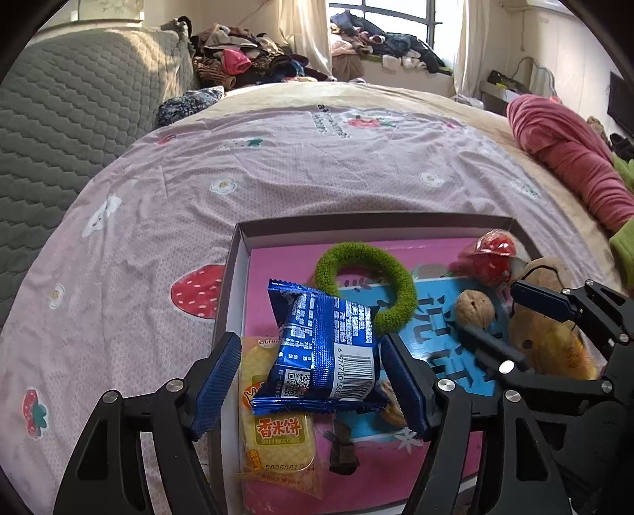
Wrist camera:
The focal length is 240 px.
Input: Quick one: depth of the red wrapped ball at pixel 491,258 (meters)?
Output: ~0.16 m
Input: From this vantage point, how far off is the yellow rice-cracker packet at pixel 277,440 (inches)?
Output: ~4 in
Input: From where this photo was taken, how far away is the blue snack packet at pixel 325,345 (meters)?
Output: ~0.11 m
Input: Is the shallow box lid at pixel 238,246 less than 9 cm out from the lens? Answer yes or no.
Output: no
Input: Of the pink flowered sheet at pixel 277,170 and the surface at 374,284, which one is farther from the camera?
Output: the pink flowered sheet at pixel 277,170
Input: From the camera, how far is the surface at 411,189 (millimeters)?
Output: ~271 mm
